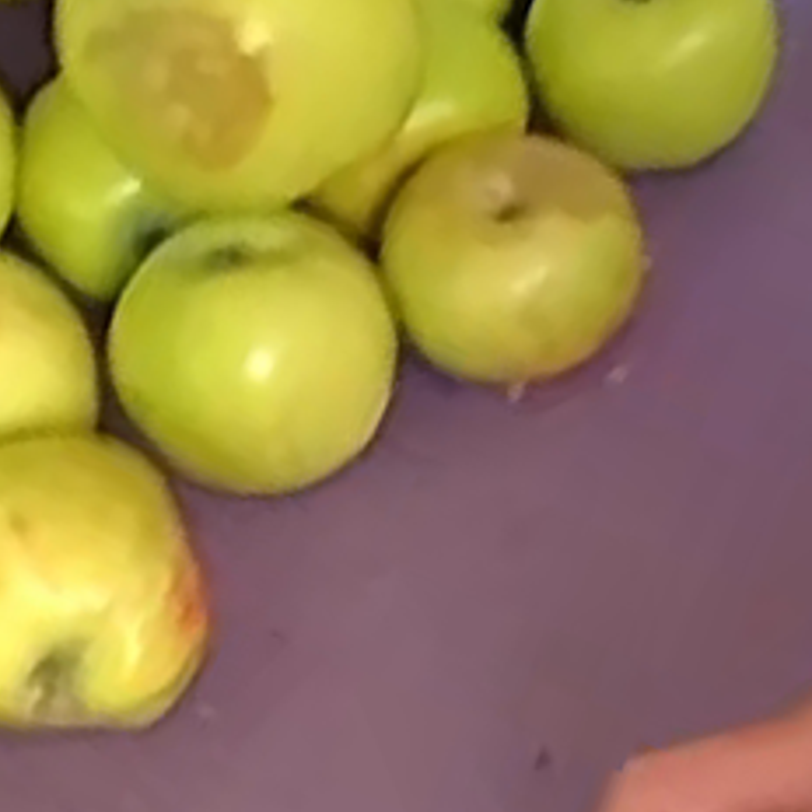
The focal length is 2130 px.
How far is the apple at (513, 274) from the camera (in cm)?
50.8
